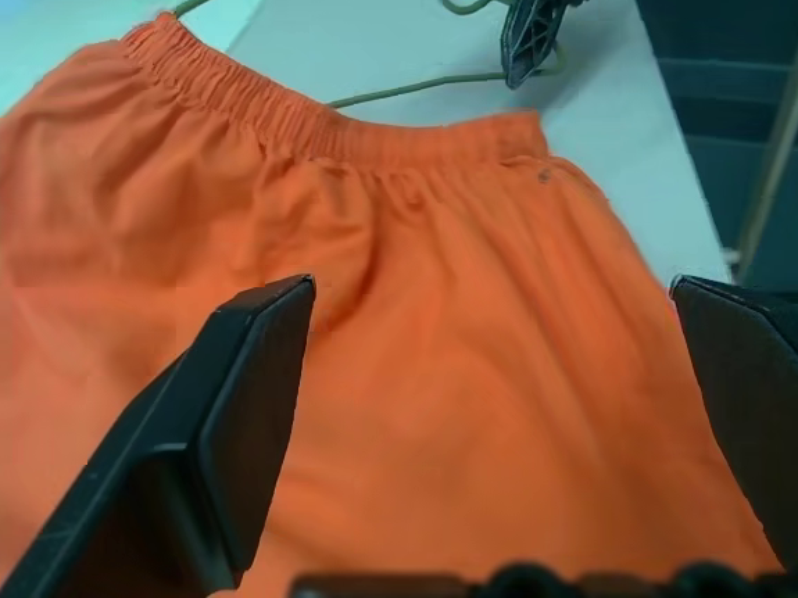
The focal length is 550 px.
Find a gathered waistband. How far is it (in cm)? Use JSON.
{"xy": [210, 81], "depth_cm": 27.5}
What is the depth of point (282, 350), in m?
0.08
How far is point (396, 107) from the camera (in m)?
0.38
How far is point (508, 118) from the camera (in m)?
0.29
